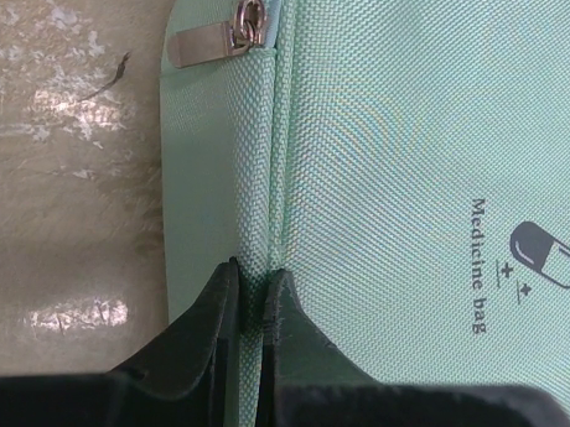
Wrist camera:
Checking: how far is the point at [112, 82] from my camera right now in m? Round it. Number only.
0.19
Quick one: the point at [25, 35] nearer the lens than the point at [160, 171]? Write 1 for yes and 0 for no.
1
Taking depth into account, what's the distance between the point at [79, 87] and the point at [383, 279] in m? Round it. Number only.
0.13
What's the camera depth reading for the point at [376, 279] in m? Round it. Number only.
0.16
Please report the distance between the lens and the point at [420, 8]. Give it in m. Round it. Number only.
0.15
